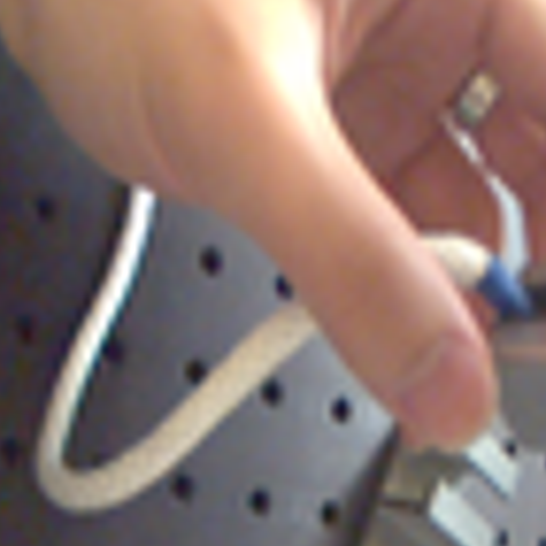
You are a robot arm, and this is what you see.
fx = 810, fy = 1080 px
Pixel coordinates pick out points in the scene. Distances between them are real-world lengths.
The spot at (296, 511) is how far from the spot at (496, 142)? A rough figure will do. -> It comes to 10cm.
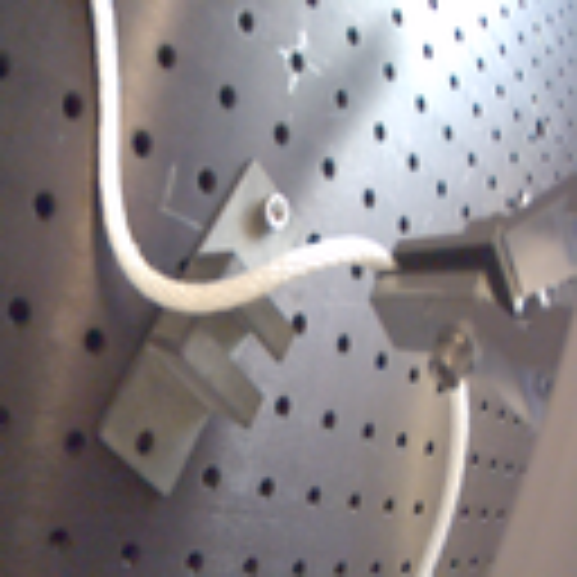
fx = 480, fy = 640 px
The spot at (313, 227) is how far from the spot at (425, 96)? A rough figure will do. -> It comes to 9cm.
